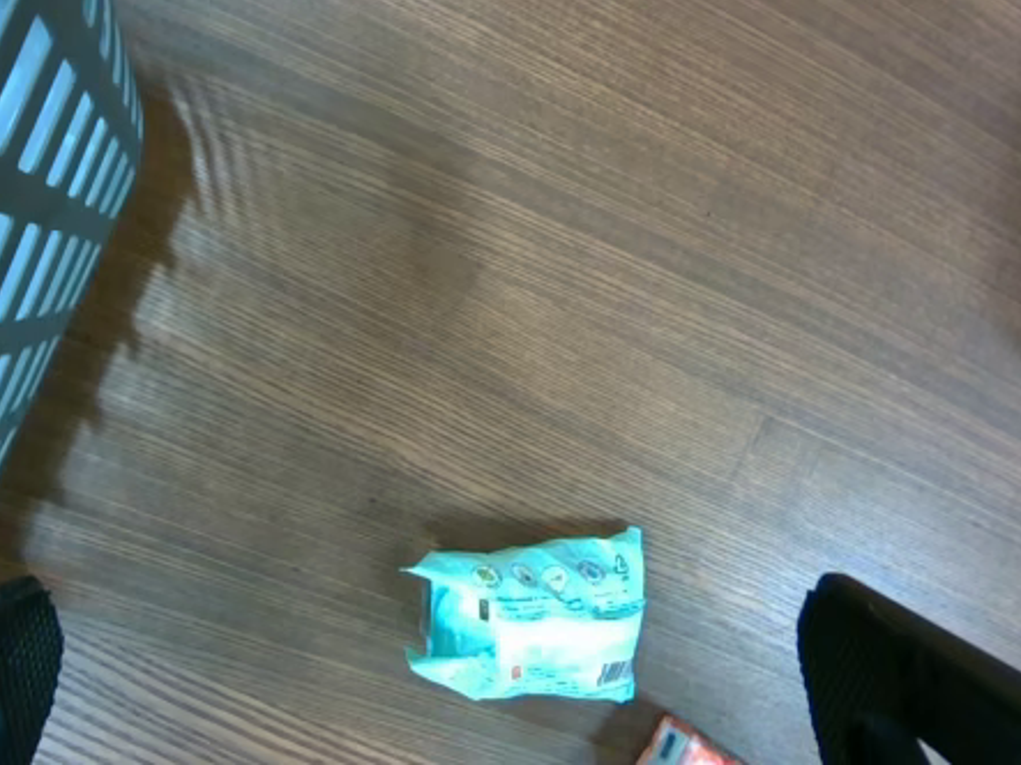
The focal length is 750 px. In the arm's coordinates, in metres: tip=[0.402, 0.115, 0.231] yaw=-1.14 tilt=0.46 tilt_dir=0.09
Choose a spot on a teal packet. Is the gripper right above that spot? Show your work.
Teal packet: at (535, 607)
Spot straight below the gripper: (343, 414)
Offset right in the image ~ 0.080 m
Offset up in the image ~ -0.079 m
Image right, in the arm's axes = (cos(yaw), sin(yaw)) = (cos(-1.14), sin(-1.14)) = (0.418, -0.909)
Image up, in the arm's axes = (-sin(yaw), cos(yaw)) = (0.909, 0.418)
Move = offset right * image right + offset up * image up = 0.080 * (0.418, -0.909) + (-0.079) * (0.909, 0.418) = (-0.038, -0.106) m
New position = tip + move = (0.402, 0.115) + (-0.038, -0.106) = (0.364, 0.009) m
Length of the move = sqrt((-0.038)**2 + (-0.106)**2) = 0.113 m
Lined up (within 0.02 m)? 0.113 >= 0.02, so no
